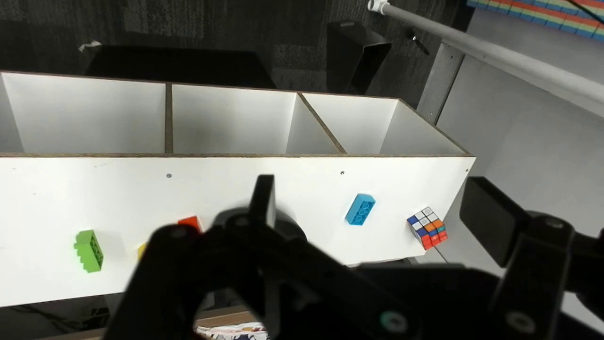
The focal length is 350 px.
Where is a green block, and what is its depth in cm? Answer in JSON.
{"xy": [87, 246], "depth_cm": 52.4}
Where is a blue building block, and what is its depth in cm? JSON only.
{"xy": [364, 202], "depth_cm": 68.2}
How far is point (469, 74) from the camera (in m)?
1.45
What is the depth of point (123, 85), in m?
0.74
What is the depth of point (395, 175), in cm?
67.8
